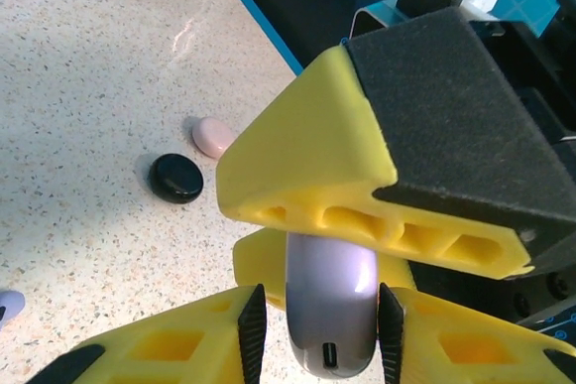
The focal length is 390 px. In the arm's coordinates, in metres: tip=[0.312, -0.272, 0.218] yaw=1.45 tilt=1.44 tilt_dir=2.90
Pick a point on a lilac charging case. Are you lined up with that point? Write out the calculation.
Lilac charging case: at (329, 300)
Going straight down, the gripper lands at: (322, 307)
Gap right in the picture ≈ -0.005 m
Gap up in the picture ≈ -0.004 m
Picture right, in the arm's axes = (cos(yaw), sin(yaw)) = (cos(1.45), sin(1.45)) = (0.121, 0.993)
Picture up, in the arm's axes = (-sin(yaw), cos(yaw)) = (-0.993, 0.121)
Move = gap right × picture right + gap up × picture up = -0.005 × (0.121, 0.993) + (-0.004) × (-0.993, 0.121) = (0.003, -0.005) m
Target = tip + move = (0.312, -0.272) + (0.003, -0.005) = (0.315, -0.277) m
Length of the move = √(0.003² + (-0.005)²) = 0.006 m
Lined up (within 0.02 m)? 0.006 < 0.02, so yes
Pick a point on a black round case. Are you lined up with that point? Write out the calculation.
Black round case: at (176, 179)
Going straight down, the gripper lands at: (322, 307)
Gap right in the picture ≈ -0.003 m
Gap up in the picture ≈ 0.204 m
Picture right, in the arm's axes = (cos(yaw), sin(yaw)) = (cos(1.45), sin(1.45)) = (0.121, 0.993)
Picture up, in the arm's axes = (-sin(yaw), cos(yaw)) = (-0.993, 0.121)
Move = gap right × picture right + gap up × picture up = -0.003 × (0.121, 0.993) + 0.204 × (-0.993, 0.121) = (-0.203, 0.022) m
Target = tip + move = (0.312, -0.272) + (-0.203, 0.022) = (0.109, -0.250) m
Length of the move = √((-0.203)² + 0.022²) = 0.204 m
Lined up (within 0.02 m)? 0.204 ≥ 0.02, so no
